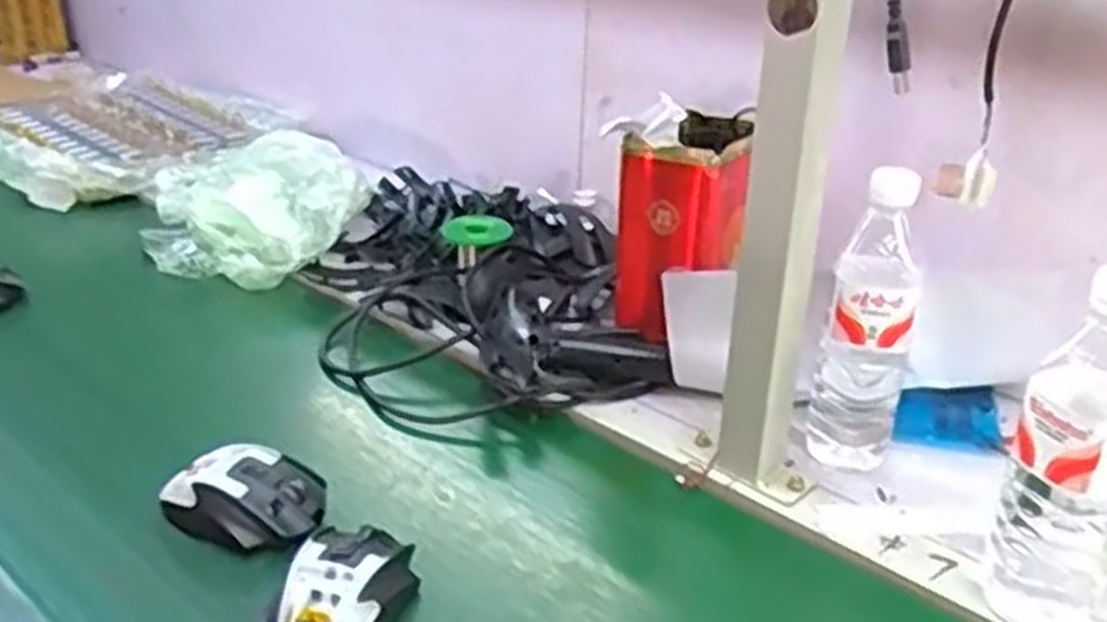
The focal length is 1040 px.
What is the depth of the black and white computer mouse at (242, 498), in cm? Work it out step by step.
Opposite edges: (159, 498), (326, 498)
True size ~ 11.4 cm
Size in the image = 326 - 159 = 167 px
Depth = focal length * true size / size in the image = 1040 * 11.4 / 167 = 71.0 cm
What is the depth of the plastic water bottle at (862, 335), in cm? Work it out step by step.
Opposite edges: (900, 165), (837, 468)
True size ~ 22.2 cm
Size in the image = sqrt((900 - 837)**2 + (468 - 165)**2) = 309 px
Depth = focal length * true size / size in the image = 1040 * 22.2 / 309 = 74.7 cm
